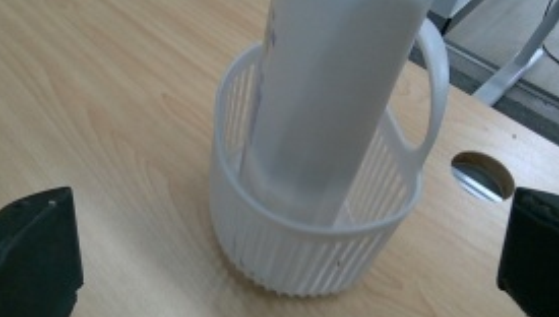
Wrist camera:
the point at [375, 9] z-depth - 14.4 cm
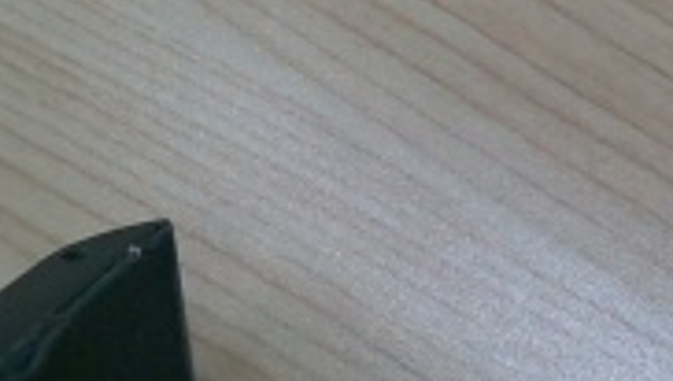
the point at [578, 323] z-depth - 9.7 cm
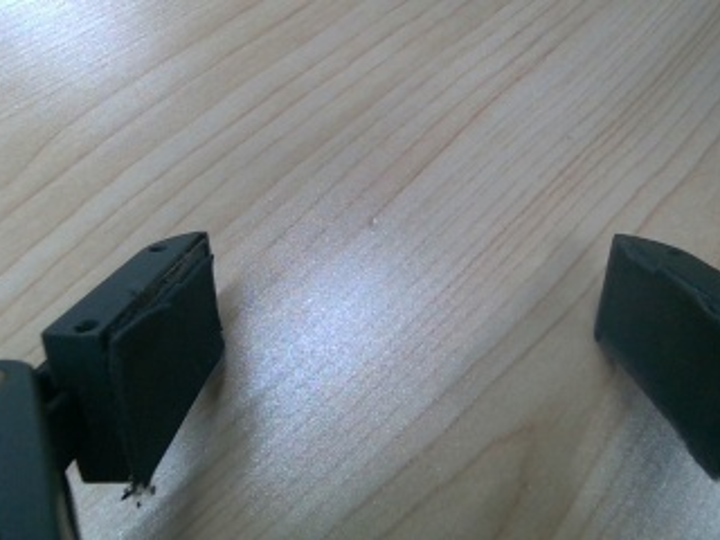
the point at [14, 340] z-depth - 10.4 cm
